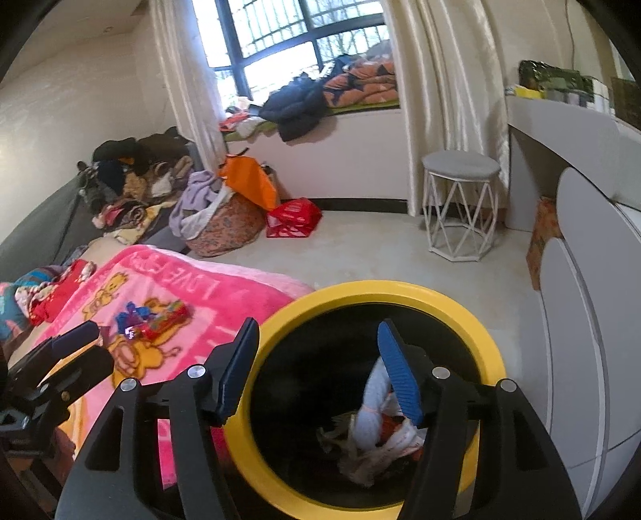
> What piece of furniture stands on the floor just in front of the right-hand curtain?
A round-topped stool
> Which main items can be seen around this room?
A pink blanket, a yellow-rimmed bin, a stool, curtains, a window, piles of clothes and a curved grey-white cabinet are in view.
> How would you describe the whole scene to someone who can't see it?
It is a cluttered room with clothes heaped at the left and more fabric piled on the windowsill between pale curtains. A pink blanket with cartoon figures is spread out at the left, and a curved grey-white unit stands at the right. In the foreground, black gripper jaws with blue pads are positioned over a dark bin with a yellow rim that has some crumpled waste inside.
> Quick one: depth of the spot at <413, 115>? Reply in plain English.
Approximately 0.88 meters.
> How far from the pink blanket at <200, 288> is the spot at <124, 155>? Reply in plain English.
Straight line: 1.56 meters.
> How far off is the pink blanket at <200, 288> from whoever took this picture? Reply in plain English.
The camera is 0.40 meters from the pink blanket at <200, 288>.
